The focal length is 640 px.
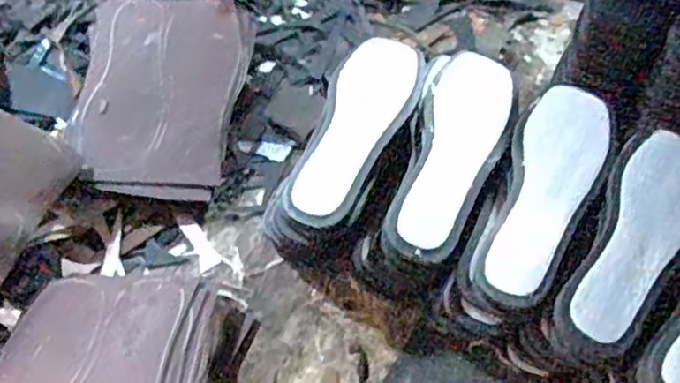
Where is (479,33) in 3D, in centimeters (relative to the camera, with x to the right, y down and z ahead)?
(19.0, -21.5, 87.2)

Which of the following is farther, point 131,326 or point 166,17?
point 166,17

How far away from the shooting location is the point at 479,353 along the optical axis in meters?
0.607

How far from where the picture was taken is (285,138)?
0.787m

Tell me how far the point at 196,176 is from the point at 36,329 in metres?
0.237

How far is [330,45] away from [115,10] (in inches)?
11.05

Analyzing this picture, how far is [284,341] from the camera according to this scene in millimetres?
625

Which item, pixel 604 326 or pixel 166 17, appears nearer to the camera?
pixel 604 326

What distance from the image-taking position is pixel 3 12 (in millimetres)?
850

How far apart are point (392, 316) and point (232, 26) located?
16.01 inches

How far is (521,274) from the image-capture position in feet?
1.764

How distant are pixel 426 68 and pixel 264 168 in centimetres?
23.1

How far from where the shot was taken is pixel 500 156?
59.9cm

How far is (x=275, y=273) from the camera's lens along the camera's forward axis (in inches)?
26.02

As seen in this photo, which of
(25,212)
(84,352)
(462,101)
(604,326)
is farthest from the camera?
(25,212)

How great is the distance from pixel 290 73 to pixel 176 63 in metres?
0.145

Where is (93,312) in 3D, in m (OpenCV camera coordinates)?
(-0.228, 0.112, 0.593)

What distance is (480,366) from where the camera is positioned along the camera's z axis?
23.79 inches

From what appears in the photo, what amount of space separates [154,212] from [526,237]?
1.359 ft

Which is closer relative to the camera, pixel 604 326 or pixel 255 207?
pixel 604 326

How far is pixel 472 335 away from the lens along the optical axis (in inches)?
24.09

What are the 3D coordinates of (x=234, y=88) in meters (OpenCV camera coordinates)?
(-0.127, -0.124, 0.775)

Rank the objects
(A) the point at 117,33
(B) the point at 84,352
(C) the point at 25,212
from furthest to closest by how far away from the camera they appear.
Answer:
(A) the point at 117,33, (C) the point at 25,212, (B) the point at 84,352
